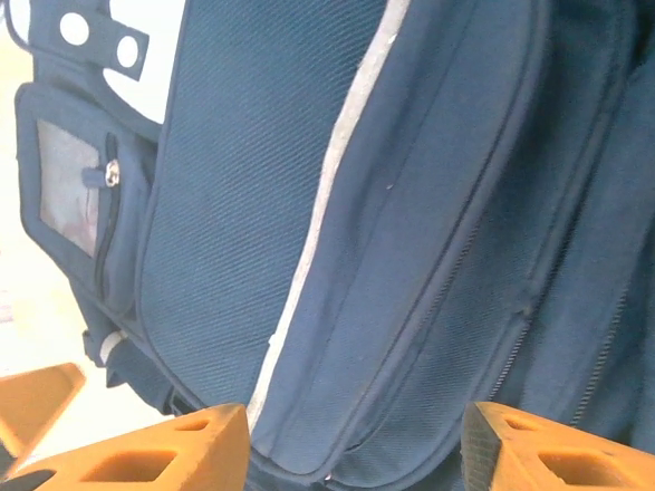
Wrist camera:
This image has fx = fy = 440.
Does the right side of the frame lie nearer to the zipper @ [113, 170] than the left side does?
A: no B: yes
A: no
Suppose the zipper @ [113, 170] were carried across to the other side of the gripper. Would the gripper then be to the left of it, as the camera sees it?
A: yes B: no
A: yes
